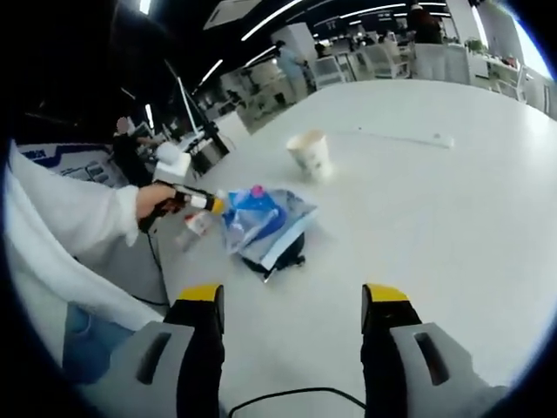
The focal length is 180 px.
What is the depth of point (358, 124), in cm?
43.9
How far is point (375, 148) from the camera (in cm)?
33.9
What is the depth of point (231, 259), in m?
0.300
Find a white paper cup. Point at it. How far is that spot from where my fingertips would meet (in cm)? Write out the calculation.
Where the fingertips would meet: at (303, 279), depth: about 12.8 cm
White paper cup: at (308, 150), depth: about 29.3 cm
Ahead = object depth - fingertip depth = 29.3 - 12.8 = 16.5 cm
Right of the fingertips: about 2.2 cm
Down from the fingertips: about -14.4 cm
Distance = sqrt(ahead^2 + right^2 + down^2) = sqrt(16.5^2 + 2.2^2 + (-14.4)^2) = 22.0 cm
